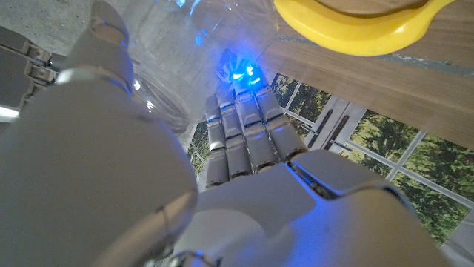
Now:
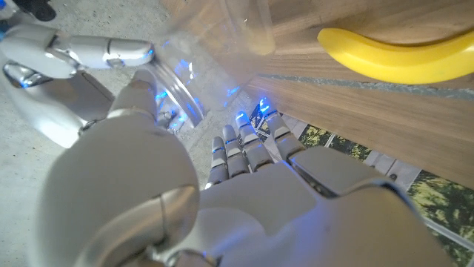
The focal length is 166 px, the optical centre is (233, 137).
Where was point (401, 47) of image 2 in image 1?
[348, 18]
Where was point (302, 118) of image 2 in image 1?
[271, 67]
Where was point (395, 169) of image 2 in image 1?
[348, 111]
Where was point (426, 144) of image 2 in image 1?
[370, 92]
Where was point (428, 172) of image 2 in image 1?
[371, 110]
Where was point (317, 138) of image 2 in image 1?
[286, 87]
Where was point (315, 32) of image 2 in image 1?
out of view
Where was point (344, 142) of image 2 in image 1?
[309, 89]
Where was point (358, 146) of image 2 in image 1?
[321, 92]
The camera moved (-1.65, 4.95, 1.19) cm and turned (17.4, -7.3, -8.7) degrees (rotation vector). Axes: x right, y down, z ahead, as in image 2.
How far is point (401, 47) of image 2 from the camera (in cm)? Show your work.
In image 1: (348, 18)
Lens distortion: small, but non-square pixels can throw off triangulation
Depth ~ 18.8 cm
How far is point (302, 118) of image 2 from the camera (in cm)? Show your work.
In image 1: (271, 67)
Lens distortion: small, but non-square pixels can throw off triangulation
Depth ~ 63.0 cm
